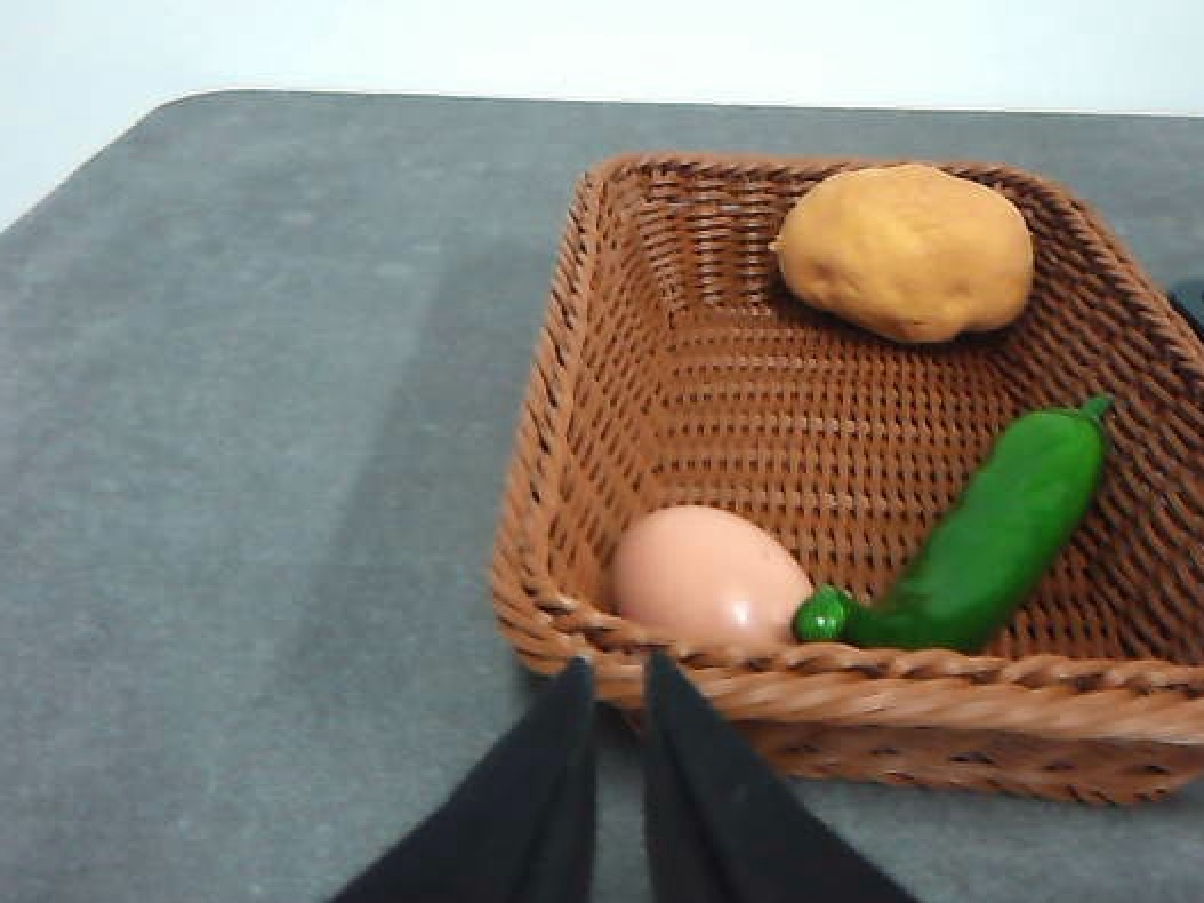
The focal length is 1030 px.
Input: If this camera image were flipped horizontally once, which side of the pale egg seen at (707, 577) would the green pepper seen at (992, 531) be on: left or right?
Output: Left
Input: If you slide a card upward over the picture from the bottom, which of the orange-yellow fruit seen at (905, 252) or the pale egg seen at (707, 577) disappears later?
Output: The orange-yellow fruit
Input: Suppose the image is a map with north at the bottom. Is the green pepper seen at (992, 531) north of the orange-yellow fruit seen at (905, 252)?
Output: Yes
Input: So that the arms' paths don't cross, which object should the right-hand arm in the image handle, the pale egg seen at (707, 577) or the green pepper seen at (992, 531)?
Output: The green pepper
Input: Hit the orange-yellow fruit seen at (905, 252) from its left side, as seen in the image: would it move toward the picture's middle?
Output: No
